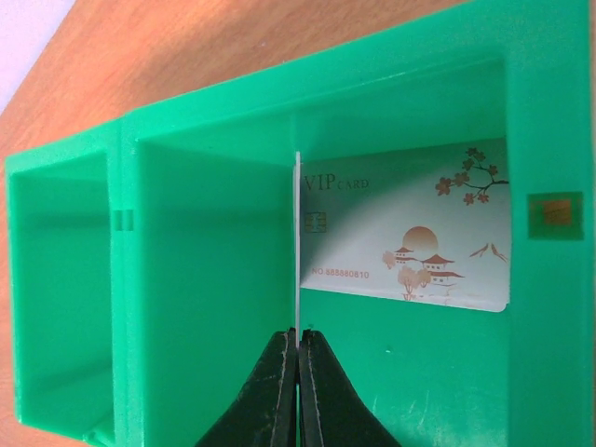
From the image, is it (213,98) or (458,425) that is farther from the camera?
(458,425)

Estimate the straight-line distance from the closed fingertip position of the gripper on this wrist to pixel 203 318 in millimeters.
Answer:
51

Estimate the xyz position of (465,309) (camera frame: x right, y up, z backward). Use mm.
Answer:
(60, -31, -128)

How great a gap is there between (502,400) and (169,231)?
12.6 centimetres

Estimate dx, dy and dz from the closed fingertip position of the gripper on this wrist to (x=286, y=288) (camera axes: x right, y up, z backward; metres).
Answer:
(-0.005, 0.003, -0.075)

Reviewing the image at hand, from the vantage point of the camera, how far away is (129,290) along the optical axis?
4.62 inches

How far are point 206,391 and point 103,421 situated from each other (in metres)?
0.131

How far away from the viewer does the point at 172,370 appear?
0.404ft

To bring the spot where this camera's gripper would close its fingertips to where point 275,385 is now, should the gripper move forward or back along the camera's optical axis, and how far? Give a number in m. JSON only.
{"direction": "back", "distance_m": 0.029}

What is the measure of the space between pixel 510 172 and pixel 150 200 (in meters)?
0.100

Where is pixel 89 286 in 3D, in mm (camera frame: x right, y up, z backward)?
(-122, -39, -215)

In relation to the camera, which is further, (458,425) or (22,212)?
(22,212)

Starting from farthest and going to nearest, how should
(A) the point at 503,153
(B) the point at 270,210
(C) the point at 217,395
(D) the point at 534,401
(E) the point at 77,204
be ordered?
1. (E) the point at 77,204
2. (B) the point at 270,210
3. (C) the point at 217,395
4. (A) the point at 503,153
5. (D) the point at 534,401

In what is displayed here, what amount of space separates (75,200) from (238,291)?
0.126 meters

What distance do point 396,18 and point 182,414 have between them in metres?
0.168

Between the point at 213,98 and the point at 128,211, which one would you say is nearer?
the point at 213,98

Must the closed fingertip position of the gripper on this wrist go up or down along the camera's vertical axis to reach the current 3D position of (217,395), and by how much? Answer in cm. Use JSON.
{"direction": "down", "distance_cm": 3.2}

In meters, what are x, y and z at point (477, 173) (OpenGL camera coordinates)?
(0.060, 0.016, -0.121)

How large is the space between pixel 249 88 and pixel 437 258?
0.087 m

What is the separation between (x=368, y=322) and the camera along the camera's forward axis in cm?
15.0

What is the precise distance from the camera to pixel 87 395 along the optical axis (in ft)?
0.703

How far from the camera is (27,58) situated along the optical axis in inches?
14.37

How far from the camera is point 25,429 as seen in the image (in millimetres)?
411

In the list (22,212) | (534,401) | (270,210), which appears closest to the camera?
(534,401)

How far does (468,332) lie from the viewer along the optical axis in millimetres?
128

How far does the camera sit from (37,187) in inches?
7.56

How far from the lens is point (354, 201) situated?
0.148 metres
